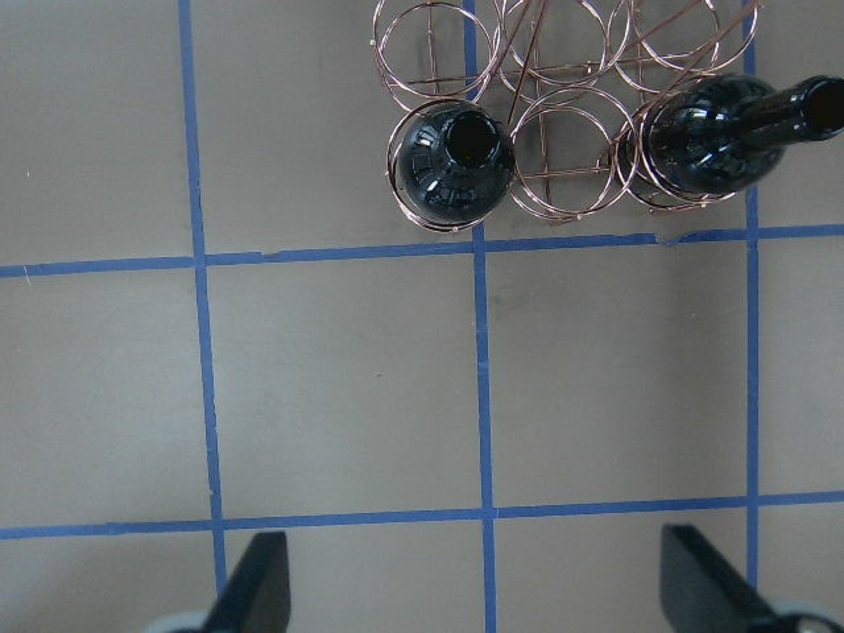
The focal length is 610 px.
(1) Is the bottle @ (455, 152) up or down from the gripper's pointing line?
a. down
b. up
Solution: b
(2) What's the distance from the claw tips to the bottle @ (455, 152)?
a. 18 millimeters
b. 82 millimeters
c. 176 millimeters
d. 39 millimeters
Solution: c
